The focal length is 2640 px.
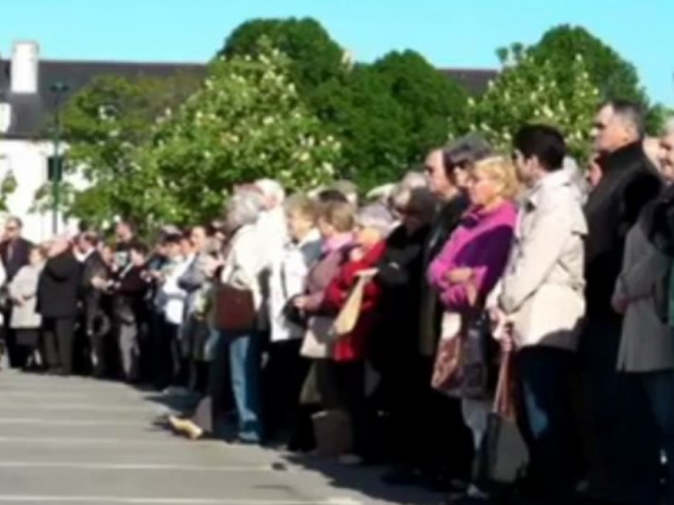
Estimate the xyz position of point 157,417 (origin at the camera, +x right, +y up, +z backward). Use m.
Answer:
(-1.52, -1.40, -22.37)

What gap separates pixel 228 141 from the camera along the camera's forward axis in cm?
7346

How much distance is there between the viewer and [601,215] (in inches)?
506

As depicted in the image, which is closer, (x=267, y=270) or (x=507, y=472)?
(x=507, y=472)

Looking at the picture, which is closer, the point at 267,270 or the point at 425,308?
the point at 425,308

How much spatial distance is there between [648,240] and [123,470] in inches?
224

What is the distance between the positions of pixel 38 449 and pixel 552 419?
6.32m

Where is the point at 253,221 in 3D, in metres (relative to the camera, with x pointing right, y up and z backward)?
(-0.62, 0.23, -19.70)

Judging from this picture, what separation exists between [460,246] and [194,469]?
3.59 meters

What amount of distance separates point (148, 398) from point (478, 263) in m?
12.4

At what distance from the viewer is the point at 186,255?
26963 millimetres

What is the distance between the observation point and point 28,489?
49.1 feet

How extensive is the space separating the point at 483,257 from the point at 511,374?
3.31ft

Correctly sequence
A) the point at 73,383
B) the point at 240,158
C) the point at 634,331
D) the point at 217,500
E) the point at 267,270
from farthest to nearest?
the point at 240,158 → the point at 73,383 → the point at 267,270 → the point at 217,500 → the point at 634,331

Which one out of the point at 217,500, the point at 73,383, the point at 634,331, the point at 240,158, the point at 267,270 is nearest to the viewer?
the point at 634,331

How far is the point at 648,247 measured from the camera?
1174 centimetres

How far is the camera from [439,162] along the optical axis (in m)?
14.7

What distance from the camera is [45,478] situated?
15841 mm

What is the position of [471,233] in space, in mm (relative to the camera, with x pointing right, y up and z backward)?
(705, 99, -13849)

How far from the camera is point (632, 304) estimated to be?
11.9 m

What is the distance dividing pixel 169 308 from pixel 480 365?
43.6 feet

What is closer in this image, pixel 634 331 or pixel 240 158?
pixel 634 331

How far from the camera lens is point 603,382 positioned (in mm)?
12858
